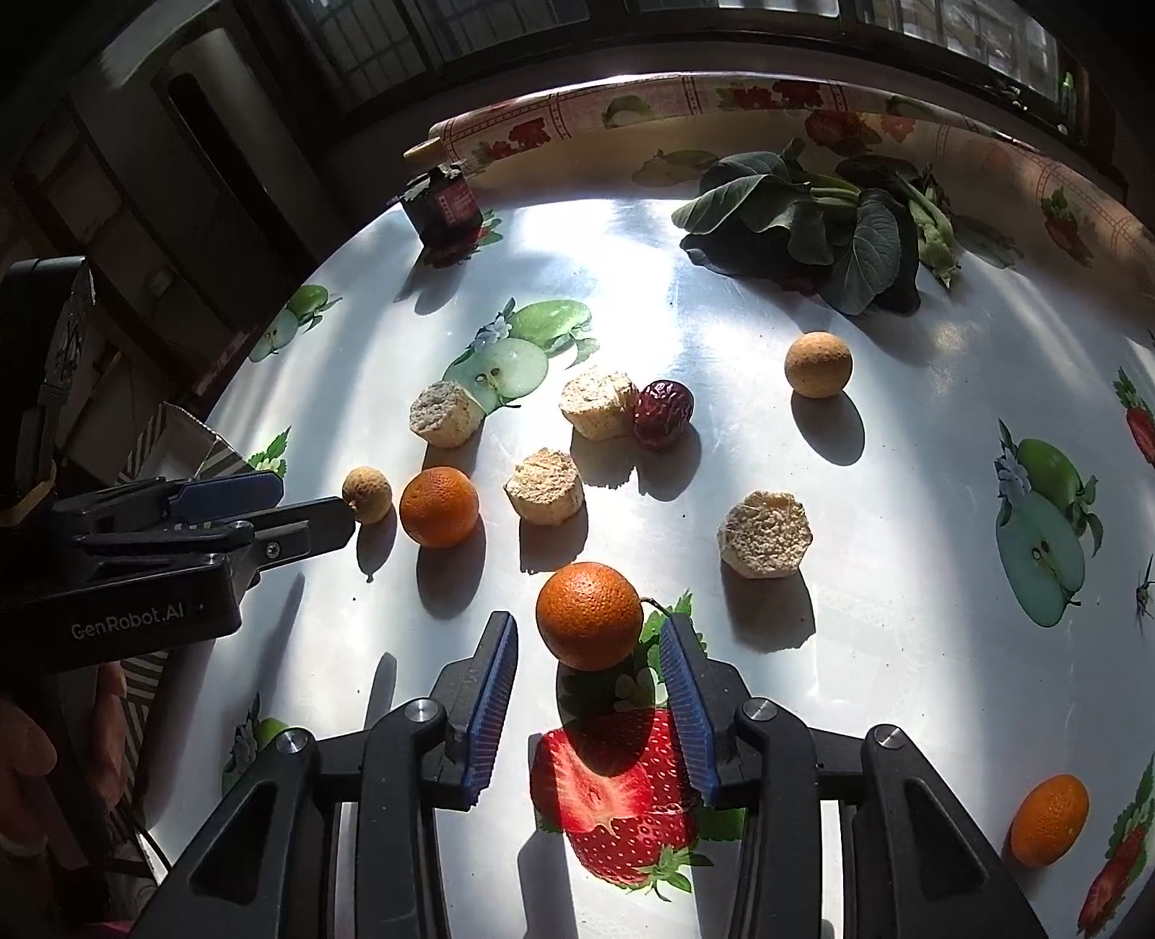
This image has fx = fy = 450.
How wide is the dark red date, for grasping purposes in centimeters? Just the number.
2.1
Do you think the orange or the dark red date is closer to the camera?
orange
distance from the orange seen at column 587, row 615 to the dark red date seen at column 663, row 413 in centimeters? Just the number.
7.8
